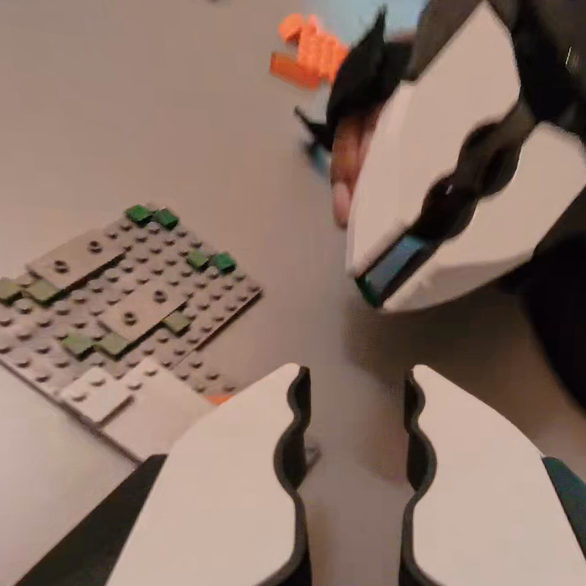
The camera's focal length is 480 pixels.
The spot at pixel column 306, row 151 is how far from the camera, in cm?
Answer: 31.6 centimeters
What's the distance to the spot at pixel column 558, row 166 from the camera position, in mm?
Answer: 166 millimeters
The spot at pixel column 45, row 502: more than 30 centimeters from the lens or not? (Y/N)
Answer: N
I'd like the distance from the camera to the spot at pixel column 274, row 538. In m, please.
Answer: 0.070 meters
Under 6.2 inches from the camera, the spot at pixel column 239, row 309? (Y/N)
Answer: N
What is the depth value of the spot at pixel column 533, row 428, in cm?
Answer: 22.9 centimeters
